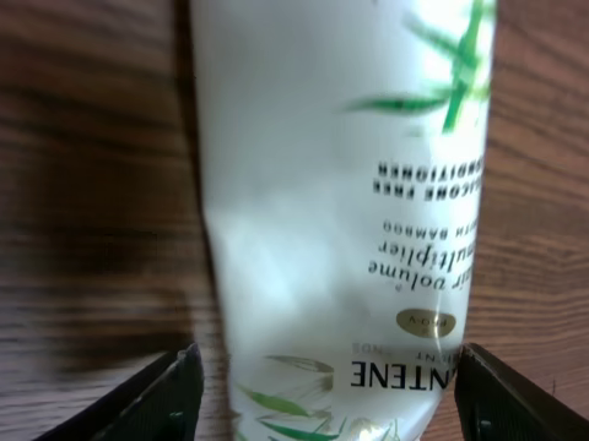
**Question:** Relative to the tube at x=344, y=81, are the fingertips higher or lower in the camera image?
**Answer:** lower

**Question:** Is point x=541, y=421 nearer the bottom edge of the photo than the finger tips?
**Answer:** yes

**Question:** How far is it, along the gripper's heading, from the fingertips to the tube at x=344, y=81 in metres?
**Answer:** about 0.005 meters

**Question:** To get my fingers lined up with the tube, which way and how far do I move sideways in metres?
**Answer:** right 0.003 meters

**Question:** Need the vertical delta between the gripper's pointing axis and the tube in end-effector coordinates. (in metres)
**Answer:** up 0.064 meters

